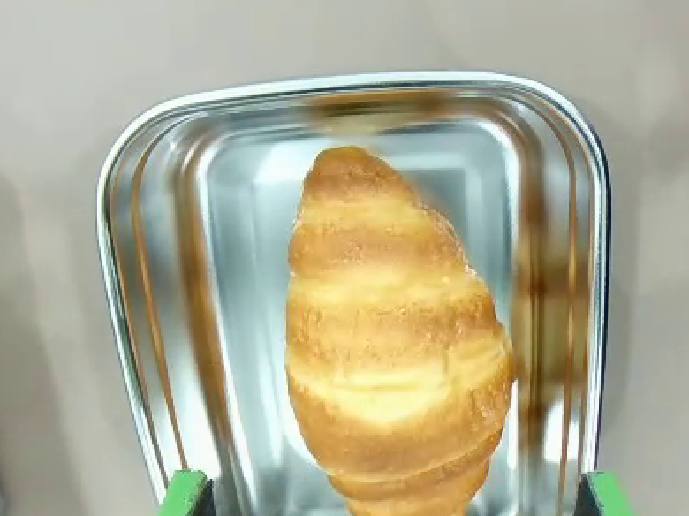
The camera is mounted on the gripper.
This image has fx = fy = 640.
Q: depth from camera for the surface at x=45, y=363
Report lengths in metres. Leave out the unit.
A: 0.229
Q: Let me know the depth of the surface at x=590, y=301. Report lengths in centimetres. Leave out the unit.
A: 15.0
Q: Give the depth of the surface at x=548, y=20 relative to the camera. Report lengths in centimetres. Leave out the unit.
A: 18.5
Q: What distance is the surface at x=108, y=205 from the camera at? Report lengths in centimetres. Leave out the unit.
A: 15.3
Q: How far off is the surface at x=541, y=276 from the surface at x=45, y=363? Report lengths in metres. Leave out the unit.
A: 0.185
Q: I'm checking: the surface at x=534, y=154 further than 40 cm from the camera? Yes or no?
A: No
